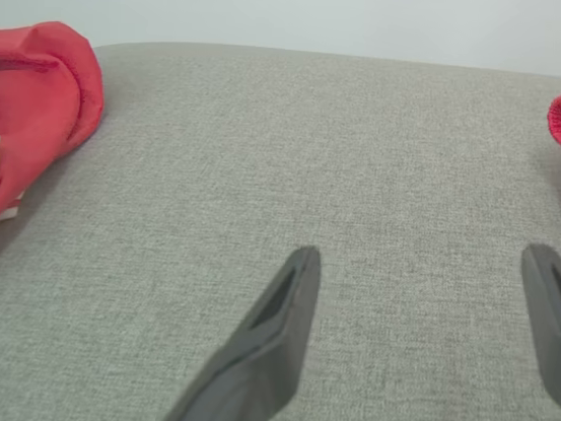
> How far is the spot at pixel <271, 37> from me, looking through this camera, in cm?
I'd estimate 63.3 cm.
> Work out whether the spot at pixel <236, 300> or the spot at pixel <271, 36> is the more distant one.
the spot at pixel <271, 36>
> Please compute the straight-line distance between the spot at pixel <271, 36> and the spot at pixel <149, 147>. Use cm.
Somewhere around 36.8 cm.
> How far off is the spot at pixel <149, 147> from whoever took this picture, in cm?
That's 31.5 cm.
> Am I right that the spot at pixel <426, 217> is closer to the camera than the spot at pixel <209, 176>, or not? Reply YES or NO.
YES
